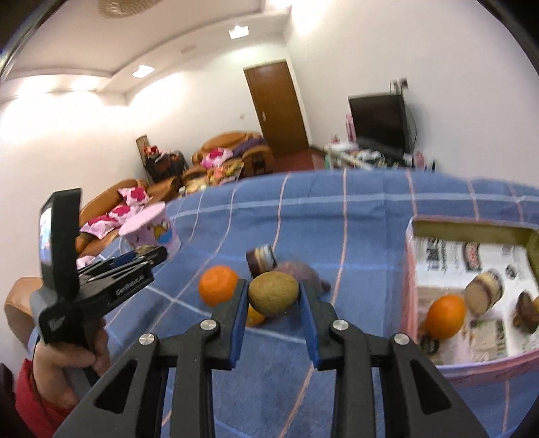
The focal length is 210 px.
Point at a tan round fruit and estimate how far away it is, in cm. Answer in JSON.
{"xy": [274, 292], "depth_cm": 10.5}
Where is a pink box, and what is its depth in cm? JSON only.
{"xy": [446, 228], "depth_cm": 15.9}
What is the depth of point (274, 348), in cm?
15.5
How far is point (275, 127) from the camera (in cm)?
391.4
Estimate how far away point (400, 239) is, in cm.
20.4
